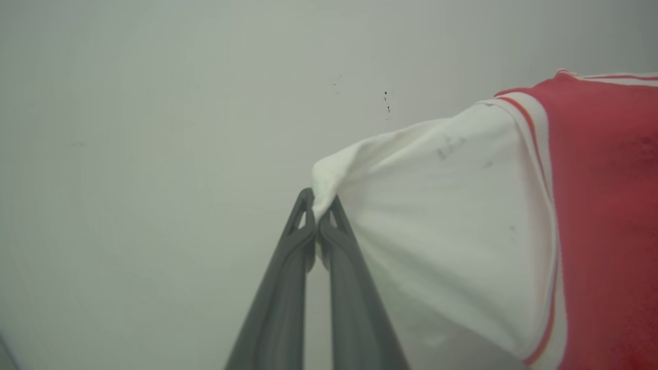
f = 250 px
> the depth at the spot at (315, 41)? I need it in cm.
48.3cm.
> Can you tell how far the spot at (286, 67) is from the camera? I need it in cm.
47.5cm.
> how far between the spot at (315, 41) and the spot at (286, 67)
I need it in cm.
7.7cm.
